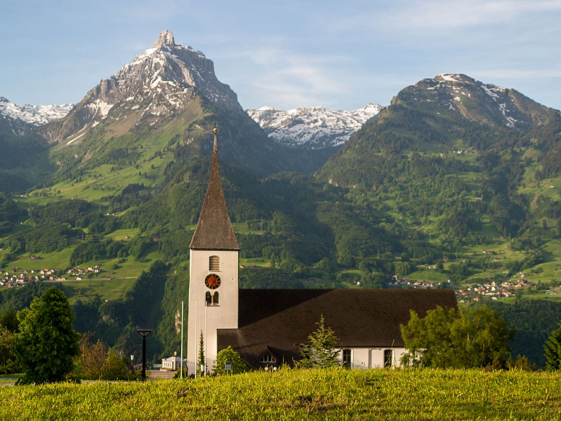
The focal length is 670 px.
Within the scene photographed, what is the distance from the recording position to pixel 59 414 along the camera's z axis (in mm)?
20886

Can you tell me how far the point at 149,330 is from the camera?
3729cm

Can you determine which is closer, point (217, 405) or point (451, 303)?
point (217, 405)

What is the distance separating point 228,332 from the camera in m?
63.2

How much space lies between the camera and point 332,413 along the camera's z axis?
20256mm

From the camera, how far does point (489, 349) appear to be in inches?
2066

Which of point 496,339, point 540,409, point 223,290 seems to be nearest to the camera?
point 540,409

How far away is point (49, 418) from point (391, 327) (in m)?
46.5

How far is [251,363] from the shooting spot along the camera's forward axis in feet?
196

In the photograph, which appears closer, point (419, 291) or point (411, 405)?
point (411, 405)

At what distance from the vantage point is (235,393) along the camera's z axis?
75.4 ft

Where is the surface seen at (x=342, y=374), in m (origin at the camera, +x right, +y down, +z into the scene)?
(2.47, 6.49, 26.57)

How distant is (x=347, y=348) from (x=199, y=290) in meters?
14.9

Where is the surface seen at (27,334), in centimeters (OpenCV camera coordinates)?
(-2494, 1227, 6682)

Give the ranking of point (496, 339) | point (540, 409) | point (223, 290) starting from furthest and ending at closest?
1. point (223, 290)
2. point (496, 339)
3. point (540, 409)

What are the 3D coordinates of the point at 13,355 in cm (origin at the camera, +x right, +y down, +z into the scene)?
(-3054, 1655, 7760)

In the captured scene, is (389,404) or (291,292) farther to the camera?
(291,292)

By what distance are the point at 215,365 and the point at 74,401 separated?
39328 millimetres

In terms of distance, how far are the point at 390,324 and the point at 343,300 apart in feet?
17.2

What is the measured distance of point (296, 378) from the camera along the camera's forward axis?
25570mm

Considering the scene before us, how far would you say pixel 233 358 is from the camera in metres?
57.4

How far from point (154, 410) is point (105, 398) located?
8.68ft

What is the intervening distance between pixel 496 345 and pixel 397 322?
13088 mm
